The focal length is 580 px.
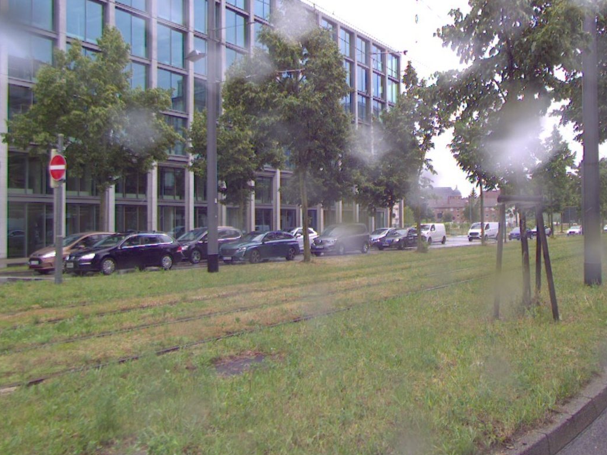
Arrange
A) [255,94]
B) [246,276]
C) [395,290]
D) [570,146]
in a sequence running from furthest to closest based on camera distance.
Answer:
1. [570,146]
2. [255,94]
3. [246,276]
4. [395,290]

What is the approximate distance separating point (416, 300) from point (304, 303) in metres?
1.92

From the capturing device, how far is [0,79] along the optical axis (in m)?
36.5

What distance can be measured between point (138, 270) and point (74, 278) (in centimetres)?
231

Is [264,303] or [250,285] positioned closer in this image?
[264,303]

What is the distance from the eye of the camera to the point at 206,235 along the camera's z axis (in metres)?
18.2

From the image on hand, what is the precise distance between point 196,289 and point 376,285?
12.5 ft

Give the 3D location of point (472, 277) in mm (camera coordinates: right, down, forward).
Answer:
(4043, 1161, 13629)

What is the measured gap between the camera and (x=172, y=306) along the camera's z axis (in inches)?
393

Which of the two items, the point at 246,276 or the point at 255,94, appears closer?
the point at 246,276

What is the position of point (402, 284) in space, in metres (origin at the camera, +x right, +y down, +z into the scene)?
(2.18, 1.20, 12.55)

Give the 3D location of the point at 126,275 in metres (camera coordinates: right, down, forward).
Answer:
(-4.48, 1.17, 15.20)

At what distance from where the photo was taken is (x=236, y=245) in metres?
26.1

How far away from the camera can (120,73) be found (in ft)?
92.7

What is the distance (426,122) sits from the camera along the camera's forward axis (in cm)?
3155

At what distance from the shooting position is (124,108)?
2982 cm

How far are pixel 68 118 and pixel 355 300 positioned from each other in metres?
21.8

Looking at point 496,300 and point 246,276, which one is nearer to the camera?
point 496,300

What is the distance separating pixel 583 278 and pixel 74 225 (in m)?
40.2

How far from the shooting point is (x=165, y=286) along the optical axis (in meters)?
13.3

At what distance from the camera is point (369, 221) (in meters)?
72.6

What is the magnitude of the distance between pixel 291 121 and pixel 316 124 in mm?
1752

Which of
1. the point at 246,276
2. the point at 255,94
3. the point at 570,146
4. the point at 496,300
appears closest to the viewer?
the point at 496,300
